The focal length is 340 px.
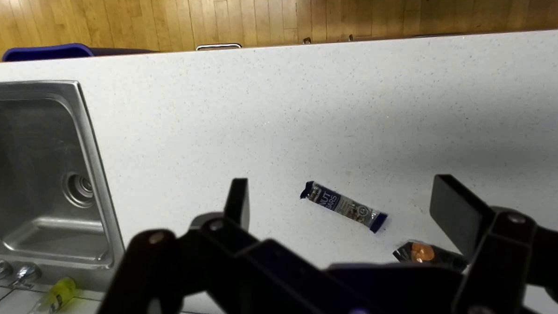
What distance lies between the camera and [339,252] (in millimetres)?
708

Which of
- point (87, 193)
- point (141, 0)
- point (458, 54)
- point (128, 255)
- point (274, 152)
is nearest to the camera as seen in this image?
point (128, 255)

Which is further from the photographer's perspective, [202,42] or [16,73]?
[202,42]

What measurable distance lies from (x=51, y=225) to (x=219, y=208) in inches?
25.75

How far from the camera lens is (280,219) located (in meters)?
0.71

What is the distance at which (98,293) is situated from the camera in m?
0.93

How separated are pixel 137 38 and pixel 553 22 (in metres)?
1.82

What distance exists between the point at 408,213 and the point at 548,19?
3.394ft

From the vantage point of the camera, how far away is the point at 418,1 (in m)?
1.26

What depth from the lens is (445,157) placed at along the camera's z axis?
594 millimetres

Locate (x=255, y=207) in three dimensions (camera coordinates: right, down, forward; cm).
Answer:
(-4.9, 10.5, 71.2)

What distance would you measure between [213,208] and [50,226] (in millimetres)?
646

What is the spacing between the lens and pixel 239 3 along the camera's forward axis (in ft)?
5.32

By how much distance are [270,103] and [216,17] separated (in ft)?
4.08

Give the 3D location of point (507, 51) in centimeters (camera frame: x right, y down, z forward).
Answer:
(34.3, -15.9, 51.7)

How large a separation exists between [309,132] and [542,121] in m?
0.37

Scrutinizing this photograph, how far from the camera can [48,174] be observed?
1.00 m

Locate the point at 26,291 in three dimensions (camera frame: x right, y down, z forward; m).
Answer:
(-0.739, 0.395, 0.998)

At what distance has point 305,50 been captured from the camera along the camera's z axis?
0.58m

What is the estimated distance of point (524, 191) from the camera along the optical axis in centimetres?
58.8

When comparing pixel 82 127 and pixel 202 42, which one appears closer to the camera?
pixel 82 127

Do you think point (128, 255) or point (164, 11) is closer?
point (128, 255)

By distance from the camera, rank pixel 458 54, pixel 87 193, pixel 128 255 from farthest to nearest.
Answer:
pixel 87 193 > pixel 458 54 > pixel 128 255
